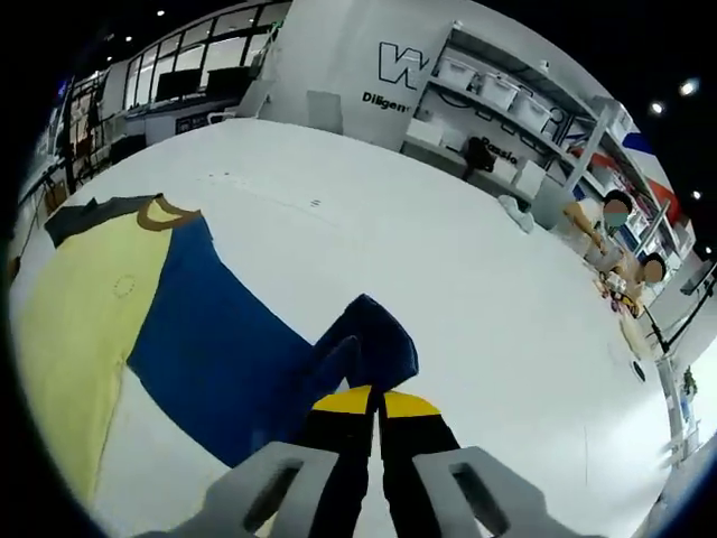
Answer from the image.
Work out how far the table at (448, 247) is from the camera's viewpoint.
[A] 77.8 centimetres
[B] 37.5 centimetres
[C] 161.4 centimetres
[B] 37.5 centimetres

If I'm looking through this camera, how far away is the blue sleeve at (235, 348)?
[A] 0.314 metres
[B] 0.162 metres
[B] 0.162 metres

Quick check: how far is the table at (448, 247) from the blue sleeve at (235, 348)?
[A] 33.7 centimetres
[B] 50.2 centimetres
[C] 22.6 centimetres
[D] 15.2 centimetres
[A] 33.7 centimetres

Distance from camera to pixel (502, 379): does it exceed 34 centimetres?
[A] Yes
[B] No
[B] No

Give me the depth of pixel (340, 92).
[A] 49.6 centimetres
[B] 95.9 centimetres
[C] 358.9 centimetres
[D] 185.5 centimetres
[D] 185.5 centimetres

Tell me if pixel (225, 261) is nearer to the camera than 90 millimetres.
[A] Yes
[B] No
[B] No

